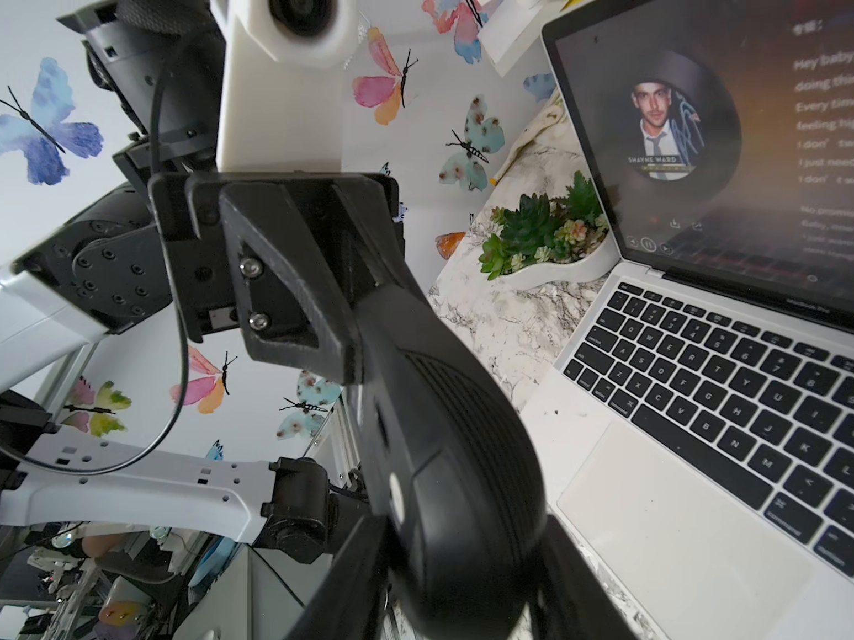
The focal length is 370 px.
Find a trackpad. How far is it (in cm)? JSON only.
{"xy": [716, 573], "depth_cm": 22.2}
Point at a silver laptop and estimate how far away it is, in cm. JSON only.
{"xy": [749, 415], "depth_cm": 24.2}
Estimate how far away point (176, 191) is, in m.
0.133
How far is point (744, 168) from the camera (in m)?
0.212
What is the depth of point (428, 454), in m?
0.069
